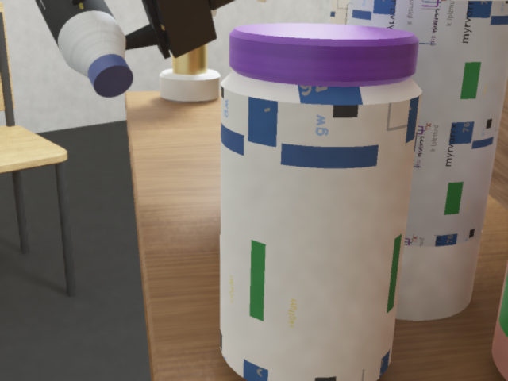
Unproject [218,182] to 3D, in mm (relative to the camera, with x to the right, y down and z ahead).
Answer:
(-29, -7, 485)

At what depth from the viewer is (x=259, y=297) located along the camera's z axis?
0.223 m

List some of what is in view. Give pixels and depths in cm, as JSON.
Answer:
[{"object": "bottle", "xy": [90, 43], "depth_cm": 43.3}]

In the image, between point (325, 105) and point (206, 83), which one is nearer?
point (325, 105)

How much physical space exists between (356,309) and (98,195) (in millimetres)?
2574

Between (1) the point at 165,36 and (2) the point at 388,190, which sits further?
(1) the point at 165,36

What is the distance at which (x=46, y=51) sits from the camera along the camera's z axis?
3.604m

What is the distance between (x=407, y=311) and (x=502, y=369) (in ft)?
0.185

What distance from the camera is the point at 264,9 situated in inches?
181.34

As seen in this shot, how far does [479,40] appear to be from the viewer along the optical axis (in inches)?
9.88

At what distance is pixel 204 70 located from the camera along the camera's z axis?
786 millimetres

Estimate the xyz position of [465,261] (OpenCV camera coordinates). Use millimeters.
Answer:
(103, 35, 292)

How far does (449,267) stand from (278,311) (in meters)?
0.109

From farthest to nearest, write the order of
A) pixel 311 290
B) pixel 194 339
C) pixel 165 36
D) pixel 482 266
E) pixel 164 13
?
pixel 165 36
pixel 164 13
pixel 482 266
pixel 194 339
pixel 311 290

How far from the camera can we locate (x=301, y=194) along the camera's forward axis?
0.203m

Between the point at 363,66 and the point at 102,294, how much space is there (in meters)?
1.787

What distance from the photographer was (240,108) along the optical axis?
0.206 m

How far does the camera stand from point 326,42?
18.9 centimetres
